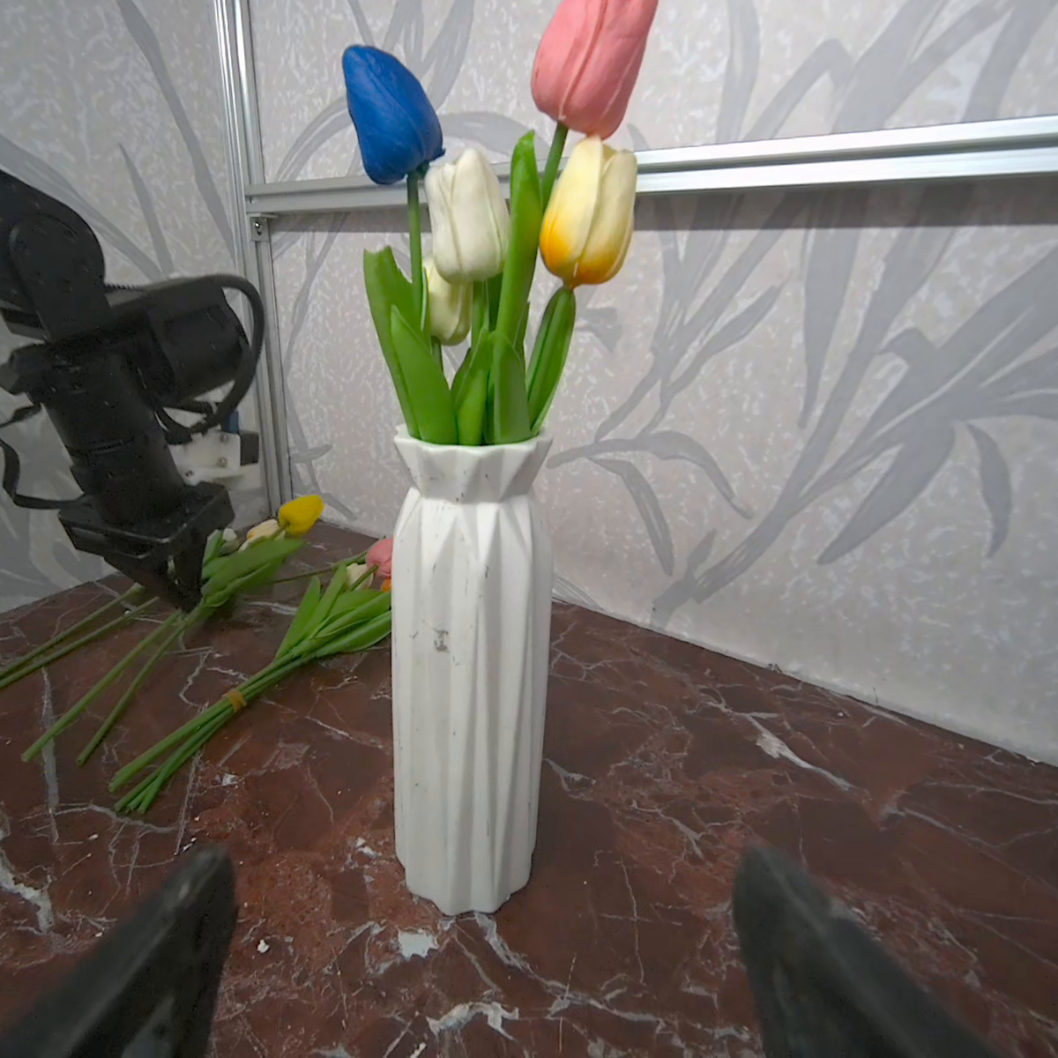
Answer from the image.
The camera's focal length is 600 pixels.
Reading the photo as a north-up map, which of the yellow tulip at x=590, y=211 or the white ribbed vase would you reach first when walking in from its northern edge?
the yellow tulip
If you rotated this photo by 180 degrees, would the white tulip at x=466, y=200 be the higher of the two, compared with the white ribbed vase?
no
